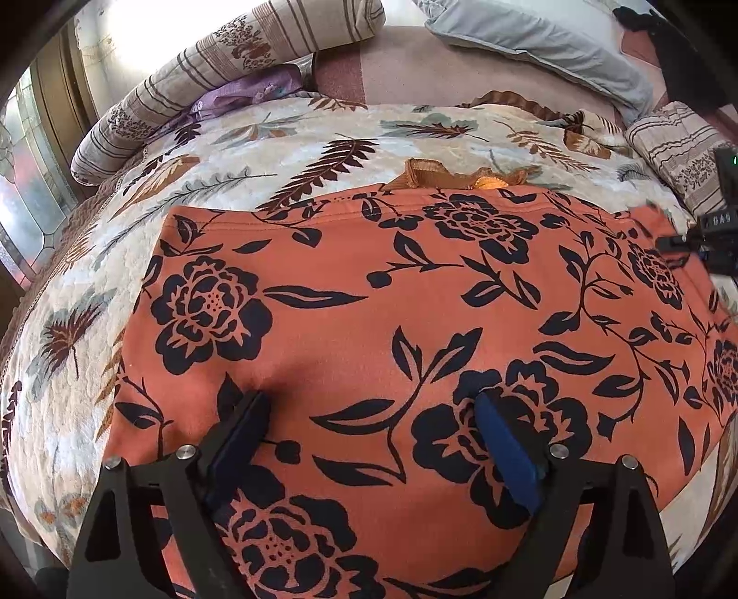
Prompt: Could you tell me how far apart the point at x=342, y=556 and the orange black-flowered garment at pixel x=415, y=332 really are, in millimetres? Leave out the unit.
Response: 94

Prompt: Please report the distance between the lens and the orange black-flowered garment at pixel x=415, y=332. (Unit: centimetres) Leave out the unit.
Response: 12.0

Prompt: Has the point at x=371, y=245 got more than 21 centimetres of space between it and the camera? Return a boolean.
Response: false

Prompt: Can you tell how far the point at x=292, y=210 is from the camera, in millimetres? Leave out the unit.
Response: 190

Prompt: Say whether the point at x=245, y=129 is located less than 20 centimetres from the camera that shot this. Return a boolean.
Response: false

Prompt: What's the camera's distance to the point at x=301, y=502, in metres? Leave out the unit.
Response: 0.083

